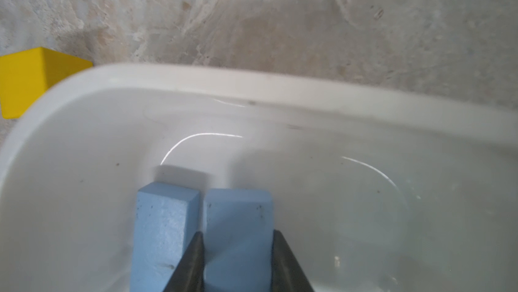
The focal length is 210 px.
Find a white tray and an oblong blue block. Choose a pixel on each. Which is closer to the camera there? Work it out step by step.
White tray: pixel (237, 80), depth ≈ 4.4 cm
Oblong blue block: pixel (237, 208), depth ≈ 8.3 cm
Depths: 4.4 < 8.3
Closer to the camera: white tray
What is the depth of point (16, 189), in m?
0.061
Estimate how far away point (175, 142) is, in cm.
11.3
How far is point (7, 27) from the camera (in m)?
0.143
